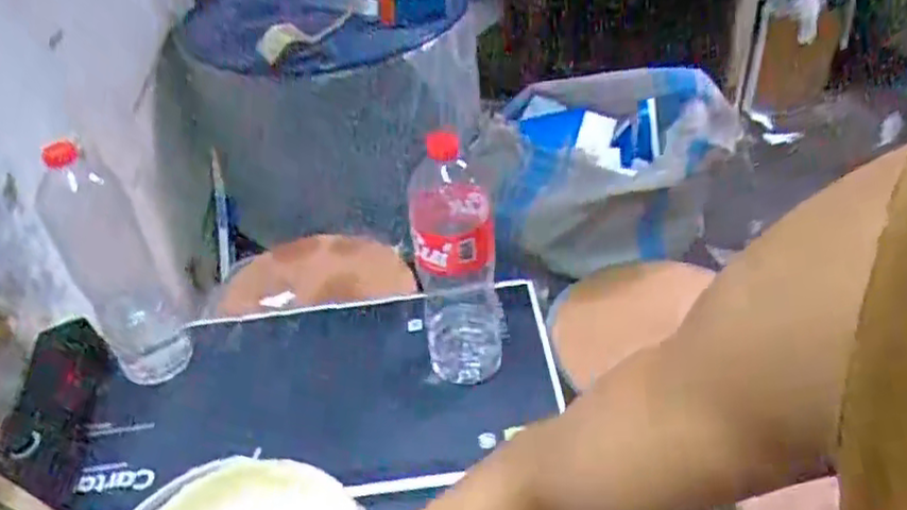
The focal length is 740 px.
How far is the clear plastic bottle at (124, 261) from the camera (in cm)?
87.0
